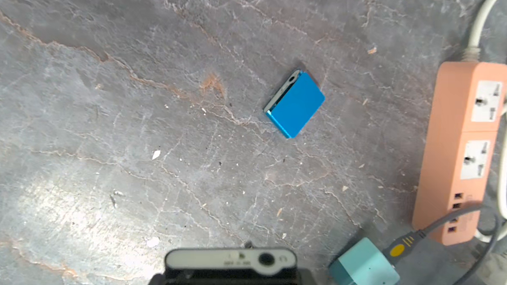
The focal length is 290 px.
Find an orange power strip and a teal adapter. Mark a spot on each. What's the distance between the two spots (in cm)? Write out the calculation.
Orange power strip: at (468, 93), depth: about 24.0 cm
Teal adapter: at (364, 272), depth: about 23.7 cm
Difference in the image plane: about 16.6 cm
Depth difference = 24.0 - 23.7 = 0.3 cm
Distance = sqrt(difference in the image plane^2 + depth difference^2) = sqrt(16.6^2 + 0.3^2) = 16.6 cm
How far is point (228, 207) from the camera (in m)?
0.214
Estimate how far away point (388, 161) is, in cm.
26.2
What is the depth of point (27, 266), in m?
0.173
